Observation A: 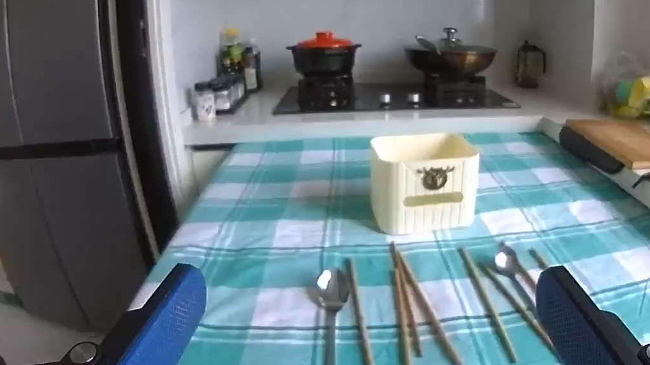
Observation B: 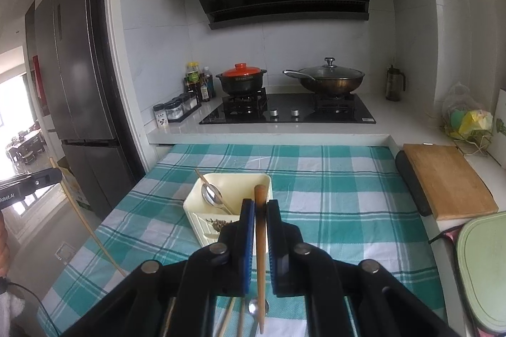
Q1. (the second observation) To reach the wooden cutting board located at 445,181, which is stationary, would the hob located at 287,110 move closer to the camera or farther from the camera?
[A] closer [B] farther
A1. [A]

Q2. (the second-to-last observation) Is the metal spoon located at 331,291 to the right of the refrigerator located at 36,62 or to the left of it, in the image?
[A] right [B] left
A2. [A]

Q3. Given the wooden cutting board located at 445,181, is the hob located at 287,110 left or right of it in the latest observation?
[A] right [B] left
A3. [B]

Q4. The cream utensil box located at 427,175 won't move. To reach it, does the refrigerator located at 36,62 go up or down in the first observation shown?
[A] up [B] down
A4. [B]

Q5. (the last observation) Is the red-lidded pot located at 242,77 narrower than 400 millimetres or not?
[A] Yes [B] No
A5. [A]

